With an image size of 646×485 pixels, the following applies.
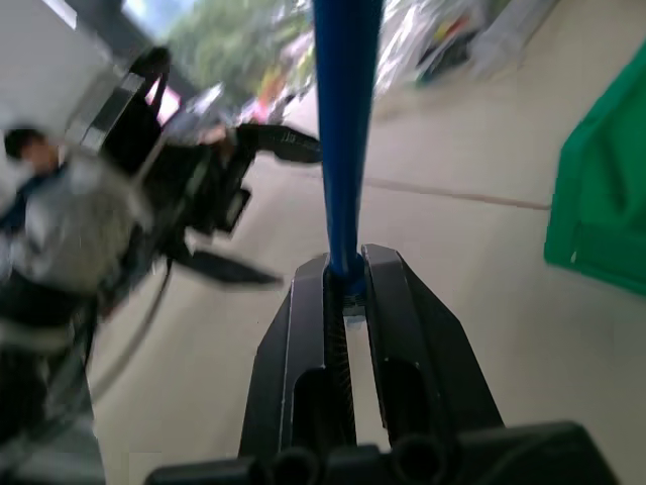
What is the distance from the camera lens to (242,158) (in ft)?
0.873

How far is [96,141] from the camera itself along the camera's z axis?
0.201 meters

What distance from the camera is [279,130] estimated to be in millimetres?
257

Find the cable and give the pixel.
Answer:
(344, 121)

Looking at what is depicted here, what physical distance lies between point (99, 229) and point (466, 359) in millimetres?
231

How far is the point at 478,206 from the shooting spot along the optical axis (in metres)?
0.309

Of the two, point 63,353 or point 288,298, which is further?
point 63,353

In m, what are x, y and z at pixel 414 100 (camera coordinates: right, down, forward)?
(0.116, -0.169, 0.474)

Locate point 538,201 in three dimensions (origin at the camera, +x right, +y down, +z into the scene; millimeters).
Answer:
(158, -29, 283)

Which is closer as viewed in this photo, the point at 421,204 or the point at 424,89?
the point at 421,204

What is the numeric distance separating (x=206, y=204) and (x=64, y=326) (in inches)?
5.04

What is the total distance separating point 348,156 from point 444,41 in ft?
1.661

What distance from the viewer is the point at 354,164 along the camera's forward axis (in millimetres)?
63

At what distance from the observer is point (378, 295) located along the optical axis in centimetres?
7.4

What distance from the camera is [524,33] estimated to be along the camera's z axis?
17.08 inches

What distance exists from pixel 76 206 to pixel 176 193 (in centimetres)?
5.5

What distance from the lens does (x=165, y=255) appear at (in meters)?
0.256

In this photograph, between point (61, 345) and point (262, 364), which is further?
point (61, 345)
